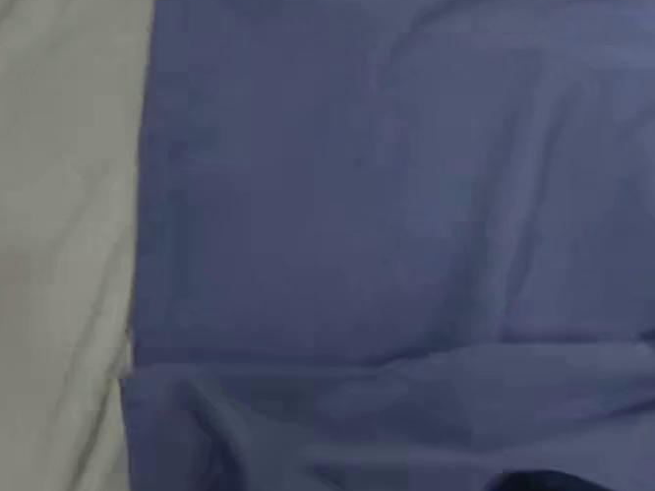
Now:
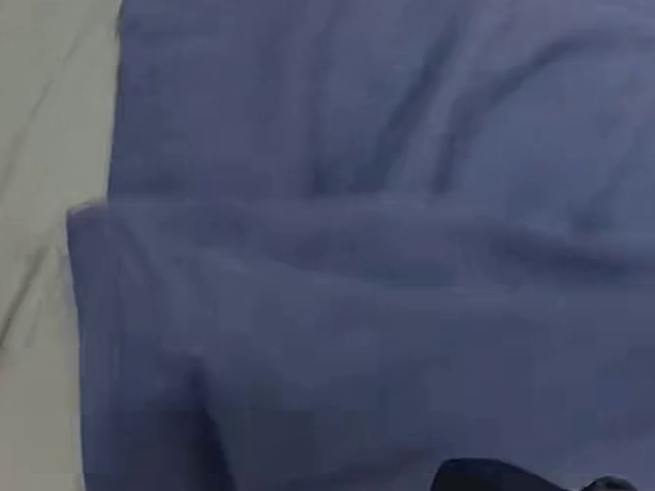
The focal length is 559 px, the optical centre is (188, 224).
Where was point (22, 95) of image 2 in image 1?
[29, 370]
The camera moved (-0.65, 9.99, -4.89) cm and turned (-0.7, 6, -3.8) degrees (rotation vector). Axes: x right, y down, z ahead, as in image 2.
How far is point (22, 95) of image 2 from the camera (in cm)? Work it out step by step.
In image 1: (29, 370)
Lens distortion: too large to triangulate
Depth ≈ 23.0 cm
